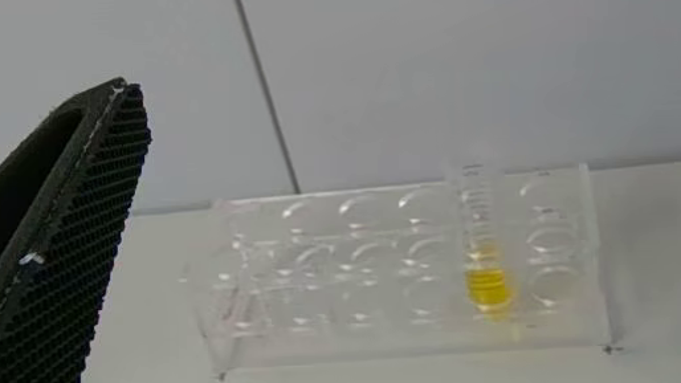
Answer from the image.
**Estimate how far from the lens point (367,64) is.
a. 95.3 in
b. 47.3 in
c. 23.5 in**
c

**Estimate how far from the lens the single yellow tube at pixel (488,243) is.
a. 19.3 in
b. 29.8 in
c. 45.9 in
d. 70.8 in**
a

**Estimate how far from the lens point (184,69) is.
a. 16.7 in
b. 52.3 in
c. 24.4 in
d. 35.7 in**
c

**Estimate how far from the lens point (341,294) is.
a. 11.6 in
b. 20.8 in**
b

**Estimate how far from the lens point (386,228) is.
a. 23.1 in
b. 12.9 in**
a

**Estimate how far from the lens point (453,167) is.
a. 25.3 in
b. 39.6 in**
a

